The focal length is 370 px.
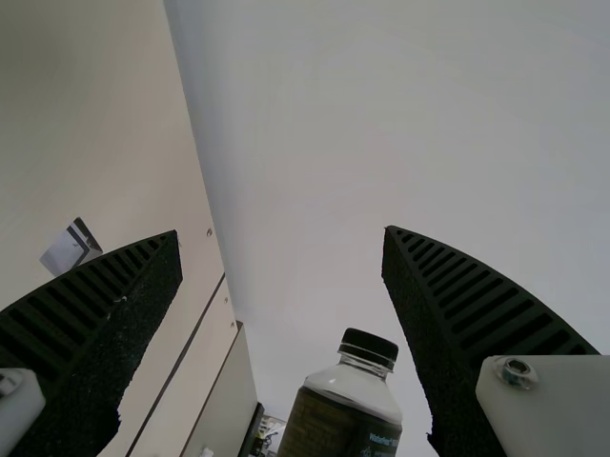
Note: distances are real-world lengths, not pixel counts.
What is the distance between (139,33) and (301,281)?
1.714 feet

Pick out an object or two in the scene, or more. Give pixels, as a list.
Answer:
- bottle (339, 409)

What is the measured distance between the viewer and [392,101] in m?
0.432

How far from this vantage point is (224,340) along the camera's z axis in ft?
2.949

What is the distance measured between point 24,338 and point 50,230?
29.3 centimetres

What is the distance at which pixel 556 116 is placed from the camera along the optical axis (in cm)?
38.8

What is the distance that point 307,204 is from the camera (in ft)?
1.960

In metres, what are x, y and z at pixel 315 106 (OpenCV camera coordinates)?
(0.013, -0.146, 0.467)

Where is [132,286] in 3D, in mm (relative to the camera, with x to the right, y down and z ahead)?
(-45, 17, 98)

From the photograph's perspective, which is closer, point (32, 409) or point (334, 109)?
point (32, 409)

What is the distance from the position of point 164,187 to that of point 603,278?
2.015 feet

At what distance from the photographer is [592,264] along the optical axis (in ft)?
1.663

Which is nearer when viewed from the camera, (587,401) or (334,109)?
(587,401)

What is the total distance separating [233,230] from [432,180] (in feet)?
1.236

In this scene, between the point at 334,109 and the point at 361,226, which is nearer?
the point at 334,109

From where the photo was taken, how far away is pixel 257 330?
1.002 metres

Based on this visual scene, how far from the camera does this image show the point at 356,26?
383 mm

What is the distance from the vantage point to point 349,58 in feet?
1.348
